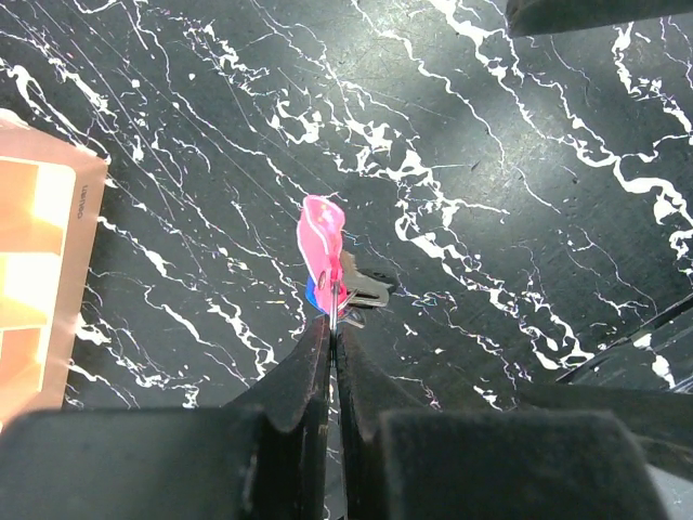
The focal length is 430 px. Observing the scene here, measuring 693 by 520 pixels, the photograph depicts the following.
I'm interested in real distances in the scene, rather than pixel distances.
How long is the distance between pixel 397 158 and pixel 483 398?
0.244 meters

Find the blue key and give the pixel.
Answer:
(314, 291)

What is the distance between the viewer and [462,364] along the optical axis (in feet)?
1.310

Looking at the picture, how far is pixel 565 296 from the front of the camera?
360 millimetres

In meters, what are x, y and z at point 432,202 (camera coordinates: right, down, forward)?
(0.076, -0.049, 0.344)

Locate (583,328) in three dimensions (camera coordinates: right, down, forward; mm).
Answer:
(214, 58, 369)

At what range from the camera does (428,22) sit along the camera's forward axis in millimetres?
296

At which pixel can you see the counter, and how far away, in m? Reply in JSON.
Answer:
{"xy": [520, 195], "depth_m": 0.333}

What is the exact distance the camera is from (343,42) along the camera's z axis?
308 millimetres

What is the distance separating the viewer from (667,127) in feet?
0.989

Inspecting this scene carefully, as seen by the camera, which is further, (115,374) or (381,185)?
(115,374)

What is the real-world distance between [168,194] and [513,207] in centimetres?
29.1

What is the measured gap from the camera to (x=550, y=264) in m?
0.351

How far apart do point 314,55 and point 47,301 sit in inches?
13.24

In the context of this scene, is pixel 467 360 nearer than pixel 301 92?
No

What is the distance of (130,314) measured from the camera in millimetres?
428

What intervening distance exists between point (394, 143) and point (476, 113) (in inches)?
2.52

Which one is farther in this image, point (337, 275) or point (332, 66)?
point (332, 66)

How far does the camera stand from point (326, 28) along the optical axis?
1.004ft
